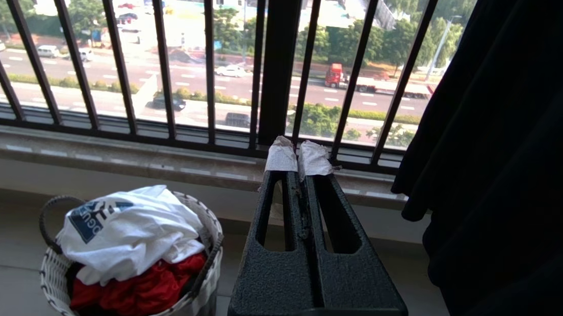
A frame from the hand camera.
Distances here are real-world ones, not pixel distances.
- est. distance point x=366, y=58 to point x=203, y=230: 60.6 centimeters
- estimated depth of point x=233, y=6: 82.6 centimeters
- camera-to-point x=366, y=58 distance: 87.7 centimeters
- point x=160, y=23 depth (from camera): 83.5 centimeters
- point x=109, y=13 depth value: 82.4 centimeters
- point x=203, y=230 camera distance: 81.6 centimeters
